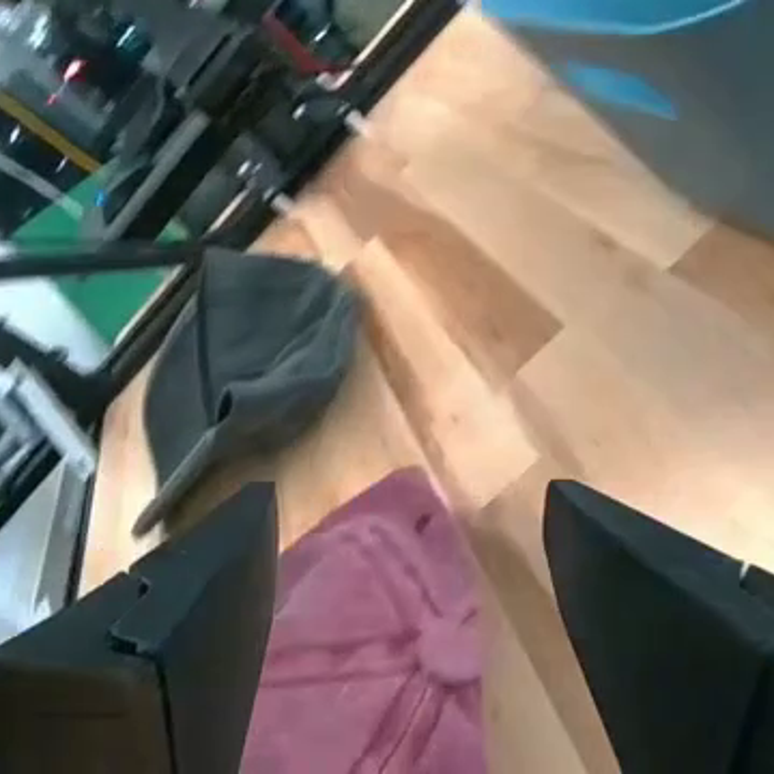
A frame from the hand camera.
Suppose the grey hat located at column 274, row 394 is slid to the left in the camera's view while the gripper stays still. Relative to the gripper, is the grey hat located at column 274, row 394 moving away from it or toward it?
Away from it.
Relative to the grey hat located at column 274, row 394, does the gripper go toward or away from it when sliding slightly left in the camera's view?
Toward.
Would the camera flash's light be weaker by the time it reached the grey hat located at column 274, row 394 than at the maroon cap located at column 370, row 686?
Yes.
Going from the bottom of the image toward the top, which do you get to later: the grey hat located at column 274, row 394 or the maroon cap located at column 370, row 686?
The grey hat.
